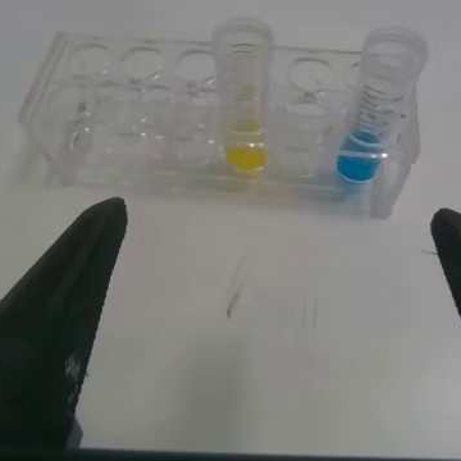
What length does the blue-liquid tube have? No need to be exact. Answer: 10 cm
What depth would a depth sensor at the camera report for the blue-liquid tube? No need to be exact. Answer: 20 cm
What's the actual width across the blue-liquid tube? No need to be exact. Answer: 3 cm
